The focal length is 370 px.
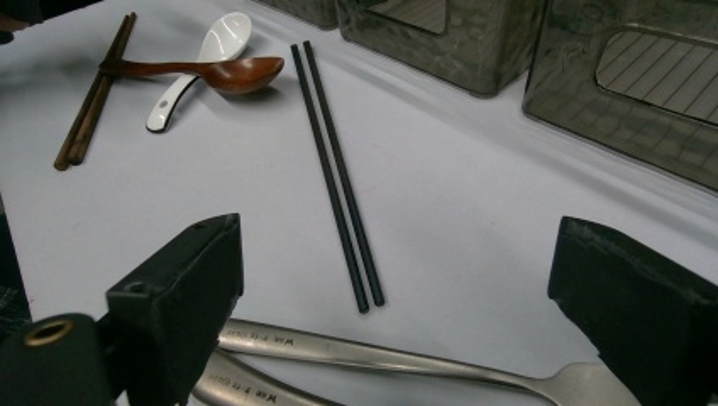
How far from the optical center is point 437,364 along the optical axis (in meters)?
0.133

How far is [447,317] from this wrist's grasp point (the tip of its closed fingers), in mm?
57

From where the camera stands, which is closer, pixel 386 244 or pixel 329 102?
pixel 386 244

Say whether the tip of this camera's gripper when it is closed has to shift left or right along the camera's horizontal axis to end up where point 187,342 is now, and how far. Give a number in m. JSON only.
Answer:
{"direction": "left", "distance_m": 0.040}

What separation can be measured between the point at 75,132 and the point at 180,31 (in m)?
0.161

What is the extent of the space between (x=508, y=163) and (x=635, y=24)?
76 millimetres

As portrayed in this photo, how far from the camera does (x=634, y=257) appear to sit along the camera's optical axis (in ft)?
0.232

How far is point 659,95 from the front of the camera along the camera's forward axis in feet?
0.690

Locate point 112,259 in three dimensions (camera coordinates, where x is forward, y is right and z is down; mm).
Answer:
(188, -127, 28)

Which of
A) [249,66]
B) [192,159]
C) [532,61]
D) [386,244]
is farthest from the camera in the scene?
[249,66]

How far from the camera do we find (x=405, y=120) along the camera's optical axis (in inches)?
8.95

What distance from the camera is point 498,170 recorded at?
0.191m

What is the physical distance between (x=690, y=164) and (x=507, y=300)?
0.356 ft

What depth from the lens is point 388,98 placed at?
0.244m

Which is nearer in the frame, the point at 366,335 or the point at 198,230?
the point at 198,230

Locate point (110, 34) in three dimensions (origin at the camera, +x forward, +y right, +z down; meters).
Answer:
(0.382, -0.259, -0.178)

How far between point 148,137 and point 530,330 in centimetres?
25.9

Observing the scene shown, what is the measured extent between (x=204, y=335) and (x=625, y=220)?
17.6 centimetres

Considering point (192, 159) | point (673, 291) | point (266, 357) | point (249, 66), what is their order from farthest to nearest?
point (249, 66)
point (192, 159)
point (266, 357)
point (673, 291)

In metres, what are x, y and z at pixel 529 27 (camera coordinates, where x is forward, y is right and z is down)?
(0.215, 0.101, -0.104)

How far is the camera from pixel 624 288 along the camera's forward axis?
72 millimetres

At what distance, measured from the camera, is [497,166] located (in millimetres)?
193

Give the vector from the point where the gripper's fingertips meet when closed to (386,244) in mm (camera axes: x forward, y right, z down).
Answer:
(60, 5, 10)

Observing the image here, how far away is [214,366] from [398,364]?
7.0cm

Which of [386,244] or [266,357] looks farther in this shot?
[386,244]

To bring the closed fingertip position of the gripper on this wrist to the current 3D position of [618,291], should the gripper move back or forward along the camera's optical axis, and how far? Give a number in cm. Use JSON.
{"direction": "back", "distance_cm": 3.9}

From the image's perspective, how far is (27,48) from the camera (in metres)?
0.389
